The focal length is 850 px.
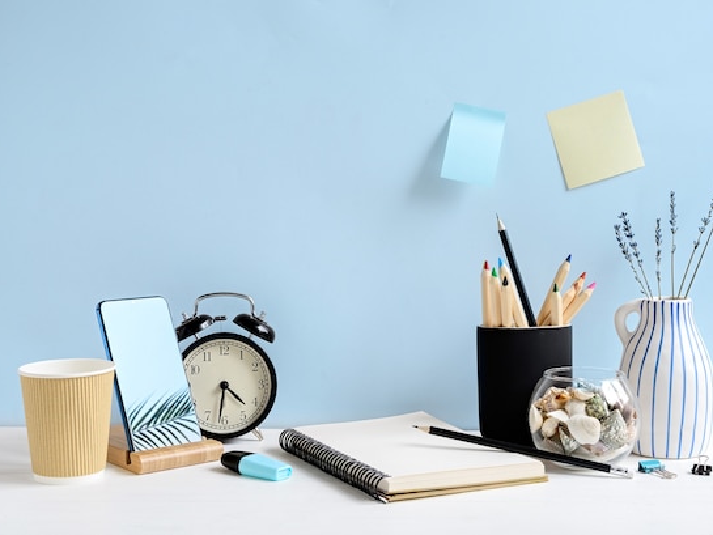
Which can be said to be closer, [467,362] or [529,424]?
[529,424]

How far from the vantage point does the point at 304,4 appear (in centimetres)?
118

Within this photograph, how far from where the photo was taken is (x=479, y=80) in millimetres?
1196

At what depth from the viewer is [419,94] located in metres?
1.19

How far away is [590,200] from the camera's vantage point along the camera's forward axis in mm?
1204

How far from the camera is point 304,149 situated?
3.91 feet

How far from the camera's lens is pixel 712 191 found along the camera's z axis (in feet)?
3.94

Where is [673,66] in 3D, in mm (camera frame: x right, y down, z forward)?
(451, -287, 1197)

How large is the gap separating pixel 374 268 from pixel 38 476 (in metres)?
0.52

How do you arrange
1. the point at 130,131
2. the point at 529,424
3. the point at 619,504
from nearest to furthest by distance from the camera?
the point at 619,504 → the point at 529,424 → the point at 130,131

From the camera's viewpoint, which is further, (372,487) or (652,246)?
(652,246)

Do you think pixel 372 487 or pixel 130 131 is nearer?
pixel 372 487

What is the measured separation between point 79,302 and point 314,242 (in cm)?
34

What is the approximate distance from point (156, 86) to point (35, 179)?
209 millimetres

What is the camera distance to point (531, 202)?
121 centimetres

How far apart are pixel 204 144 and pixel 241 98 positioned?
0.27ft

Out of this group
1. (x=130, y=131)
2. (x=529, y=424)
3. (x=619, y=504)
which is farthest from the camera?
(x=130, y=131)

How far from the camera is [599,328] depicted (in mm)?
1203

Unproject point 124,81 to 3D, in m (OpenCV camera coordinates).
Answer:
(-0.32, -0.26, 1.17)

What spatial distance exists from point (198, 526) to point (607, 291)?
68 centimetres

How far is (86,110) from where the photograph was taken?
1175mm

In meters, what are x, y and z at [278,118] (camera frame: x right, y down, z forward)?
(-0.11, -0.21, 1.19)

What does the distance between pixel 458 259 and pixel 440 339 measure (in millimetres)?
118
